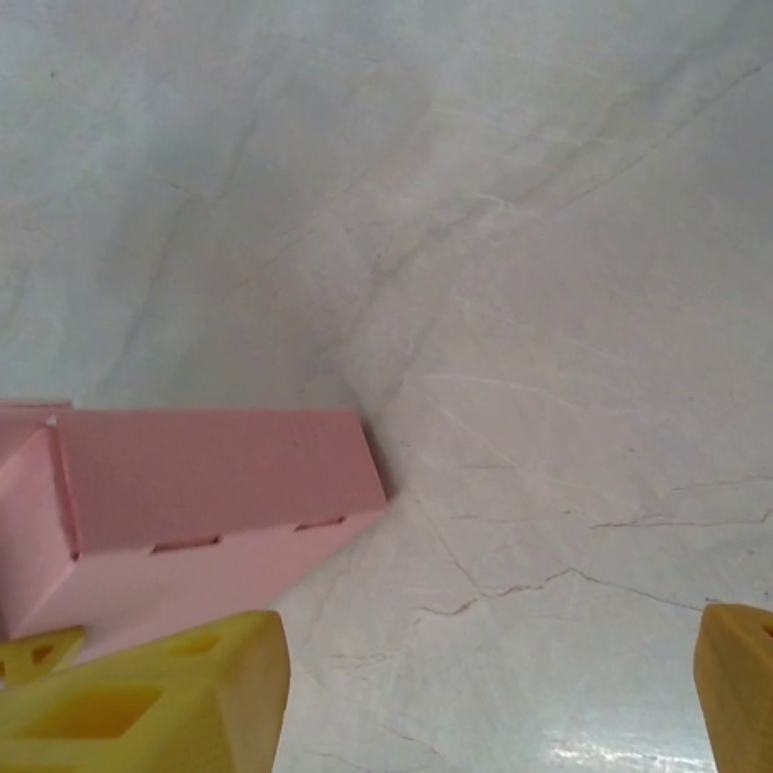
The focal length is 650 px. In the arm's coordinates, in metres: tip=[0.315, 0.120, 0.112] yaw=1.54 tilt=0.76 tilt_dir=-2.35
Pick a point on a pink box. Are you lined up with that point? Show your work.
Pink box: pixel (131, 525)
Spot straight below the gripper: (702, 536)
Gap right in the image ≈ -0.117 m
Gap up in the image ≈ 0.005 m
Image right, in the arm's axes = (cos(yaw), sin(yaw)) = (cos(1.54), sin(1.54)) = (0.031, 1.000)
Image up, in the arm's axes = (-sin(yaw), cos(yaw)) = (-1.000, 0.031)
Move = gap right × image right + gap up × image up = -0.117 × (0.031, 1.000) + 0.005 × (-1.000, 0.031) = (-0.009, -0.117) m
New position = tip + move = (0.315, 0.120) + (-0.009, -0.117) = (0.306, 0.003) m
Length of the move = √((-0.009)² + (-0.117)²) = 0.117 m
Lined up (within 0.02 m)? 0.117 ≥ 0.02, so no
